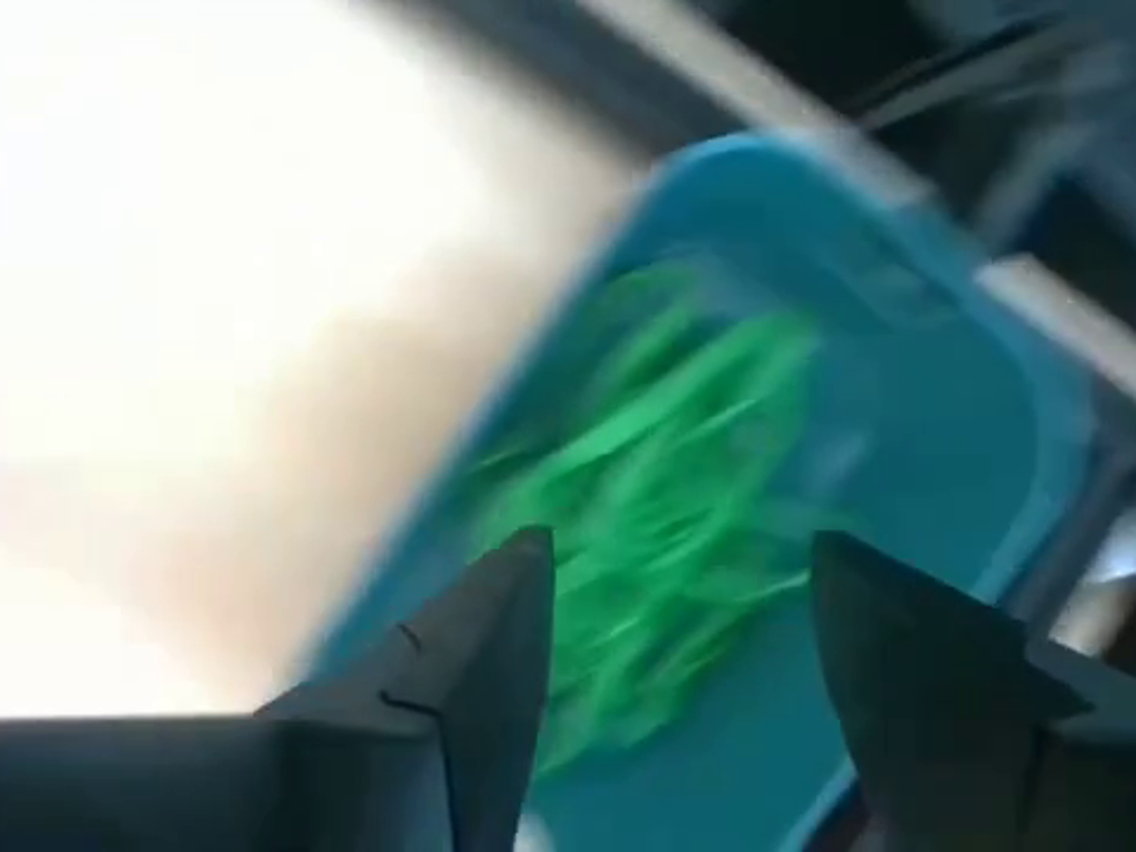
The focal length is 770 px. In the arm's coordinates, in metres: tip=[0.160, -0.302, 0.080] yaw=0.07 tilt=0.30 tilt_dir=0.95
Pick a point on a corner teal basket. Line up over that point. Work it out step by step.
Corner teal basket: at (940, 453)
Where the gripper would land: (615, 479)
Error right in the image ≈ 0.077 m
Error up in the image ≈ 0.005 m
Image right, in the arm's axes = (cos(yaw), sin(yaw)) = (cos(0.07), sin(0.07)) = (0.998, 0.070)
Image up, in the arm's axes = (-sin(yaw), cos(yaw)) = (-0.070, 0.998)
Move = error right × image right + error up × image up = 0.077 × (0.998, 0.070) + 0.005 × (-0.070, 0.998) = (0.076, 0.010) m
Target = tip + move = (0.160, -0.302) + (0.076, 0.010) = (0.236, -0.292) m
Length of the move = √(0.076² + 0.010²) = 0.077 m
Lined up before moving (within 0.02 m)? 0.077 ≥ 0.02, so no
